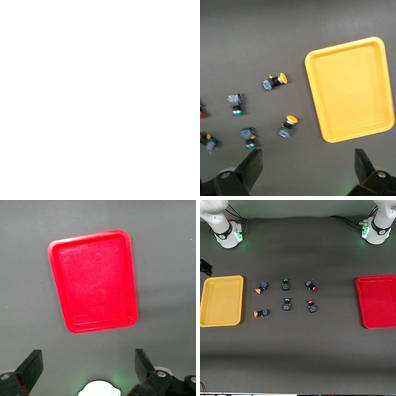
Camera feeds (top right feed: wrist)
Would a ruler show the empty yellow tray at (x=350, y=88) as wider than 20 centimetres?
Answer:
Yep
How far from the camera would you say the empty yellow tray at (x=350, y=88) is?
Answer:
Looks like 56.7 centimetres.
